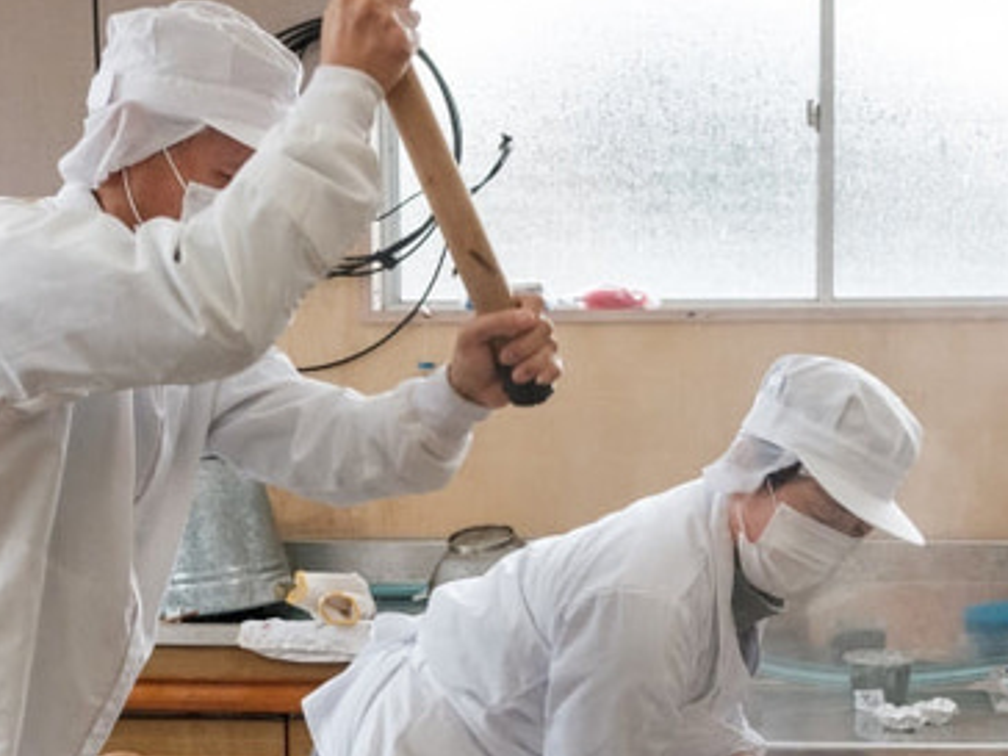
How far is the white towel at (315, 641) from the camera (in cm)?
309.2
